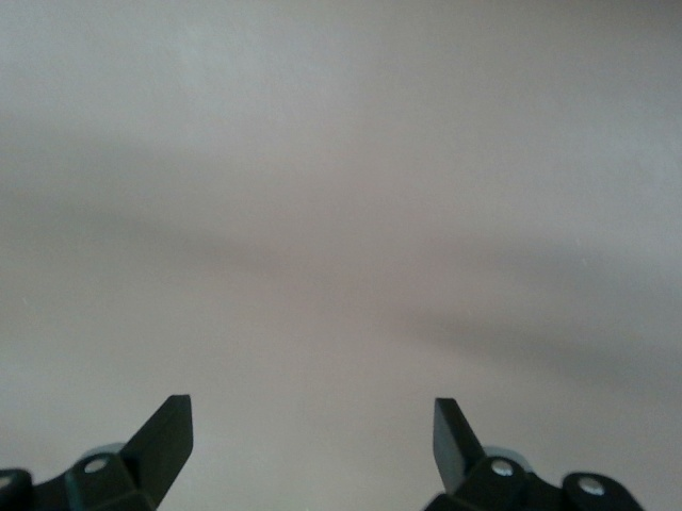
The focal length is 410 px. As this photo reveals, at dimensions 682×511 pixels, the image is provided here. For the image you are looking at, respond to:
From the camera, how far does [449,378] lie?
0.475m

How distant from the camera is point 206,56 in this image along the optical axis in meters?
0.419

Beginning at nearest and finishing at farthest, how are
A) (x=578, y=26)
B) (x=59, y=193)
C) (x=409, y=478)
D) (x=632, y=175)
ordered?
(x=578, y=26)
(x=632, y=175)
(x=59, y=193)
(x=409, y=478)

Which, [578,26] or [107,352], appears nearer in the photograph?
[578,26]

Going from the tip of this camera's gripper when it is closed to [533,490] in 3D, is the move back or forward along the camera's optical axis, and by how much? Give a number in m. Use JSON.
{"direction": "back", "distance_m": 0.064}

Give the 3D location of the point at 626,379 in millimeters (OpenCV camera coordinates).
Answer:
(309, 134, 447)

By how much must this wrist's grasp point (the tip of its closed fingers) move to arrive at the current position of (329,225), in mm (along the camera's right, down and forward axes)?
(-4, -94, 283)

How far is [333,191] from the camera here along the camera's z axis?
43.7cm

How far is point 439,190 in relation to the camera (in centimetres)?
42.2

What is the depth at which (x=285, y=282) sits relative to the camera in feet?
1.546

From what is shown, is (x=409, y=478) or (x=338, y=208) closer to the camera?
(x=338, y=208)

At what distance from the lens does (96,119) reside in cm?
45.2

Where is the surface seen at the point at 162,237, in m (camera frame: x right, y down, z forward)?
(-0.211, -0.022, 0.477)

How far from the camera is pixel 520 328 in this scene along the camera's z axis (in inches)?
17.63

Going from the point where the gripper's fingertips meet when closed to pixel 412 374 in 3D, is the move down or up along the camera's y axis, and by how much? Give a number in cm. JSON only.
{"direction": "down", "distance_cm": 7.7}

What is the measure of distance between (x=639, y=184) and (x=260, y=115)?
38.2cm

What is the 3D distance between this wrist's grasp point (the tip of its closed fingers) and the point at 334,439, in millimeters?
393

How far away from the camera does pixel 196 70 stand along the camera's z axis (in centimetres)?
42.4

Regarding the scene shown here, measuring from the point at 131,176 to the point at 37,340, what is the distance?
27.2cm

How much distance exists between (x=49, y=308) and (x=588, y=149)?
65.0 cm

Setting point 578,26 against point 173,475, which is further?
point 578,26

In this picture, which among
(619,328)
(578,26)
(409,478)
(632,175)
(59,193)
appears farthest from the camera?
(409,478)

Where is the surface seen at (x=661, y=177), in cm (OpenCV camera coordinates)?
(30.4, -7.7, 39.1)

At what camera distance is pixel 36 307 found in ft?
1.729

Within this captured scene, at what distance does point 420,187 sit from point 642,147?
21.0 cm

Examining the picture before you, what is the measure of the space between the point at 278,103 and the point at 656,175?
376 mm

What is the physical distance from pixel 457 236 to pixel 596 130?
0.162 meters
